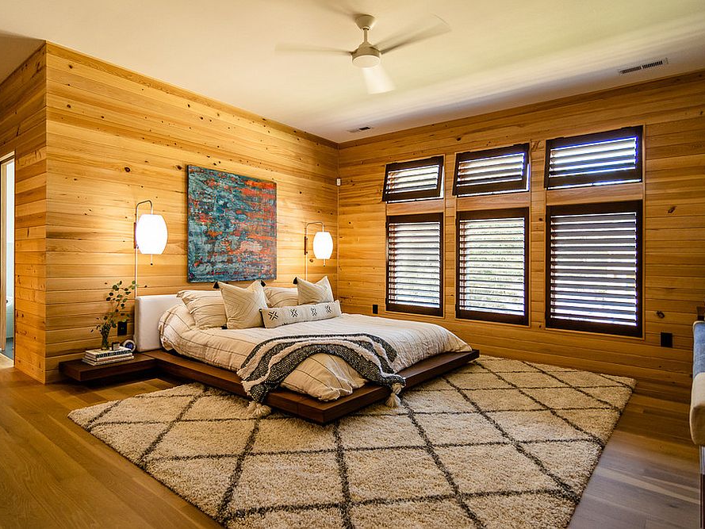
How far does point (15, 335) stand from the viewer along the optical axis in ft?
14.1

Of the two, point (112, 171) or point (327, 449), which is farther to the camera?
point (112, 171)

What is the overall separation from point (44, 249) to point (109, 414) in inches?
65.3

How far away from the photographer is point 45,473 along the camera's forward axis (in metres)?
2.28

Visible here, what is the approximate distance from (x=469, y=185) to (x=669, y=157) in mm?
1989

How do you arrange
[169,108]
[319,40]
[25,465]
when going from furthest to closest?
[169,108], [319,40], [25,465]

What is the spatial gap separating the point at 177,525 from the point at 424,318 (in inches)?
172

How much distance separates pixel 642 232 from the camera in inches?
174

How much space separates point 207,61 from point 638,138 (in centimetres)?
422

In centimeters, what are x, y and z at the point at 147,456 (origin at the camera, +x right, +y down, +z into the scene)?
(-116, 109, 247)

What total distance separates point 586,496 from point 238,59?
4.12 metres

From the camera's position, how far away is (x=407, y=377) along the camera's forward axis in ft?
12.0

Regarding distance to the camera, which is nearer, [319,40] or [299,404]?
[299,404]

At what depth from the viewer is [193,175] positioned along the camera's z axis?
15.8 ft

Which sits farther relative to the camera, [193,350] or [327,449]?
[193,350]

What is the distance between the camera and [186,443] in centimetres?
266

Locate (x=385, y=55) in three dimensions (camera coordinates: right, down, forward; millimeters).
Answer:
(284, -1841, 3912)

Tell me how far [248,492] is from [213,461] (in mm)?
395

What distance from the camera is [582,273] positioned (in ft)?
15.4

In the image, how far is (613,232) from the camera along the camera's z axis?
4.56 m

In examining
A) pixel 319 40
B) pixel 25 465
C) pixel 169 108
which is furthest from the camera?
pixel 169 108

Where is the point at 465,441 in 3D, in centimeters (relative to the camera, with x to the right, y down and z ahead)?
(70, 111, 280)

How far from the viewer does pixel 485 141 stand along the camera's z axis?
5440 mm
